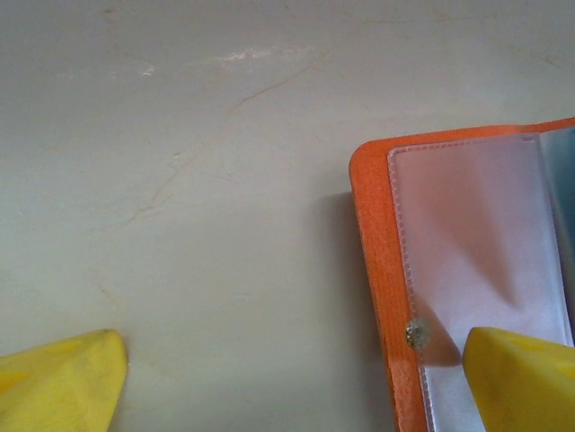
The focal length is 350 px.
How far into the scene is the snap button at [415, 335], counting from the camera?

about 90 millimetres

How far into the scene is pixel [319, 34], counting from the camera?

about 111 millimetres

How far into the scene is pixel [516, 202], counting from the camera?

about 99 millimetres

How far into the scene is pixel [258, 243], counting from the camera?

about 103 millimetres

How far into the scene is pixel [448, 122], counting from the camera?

about 118 millimetres

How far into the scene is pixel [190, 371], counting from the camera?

about 97 millimetres

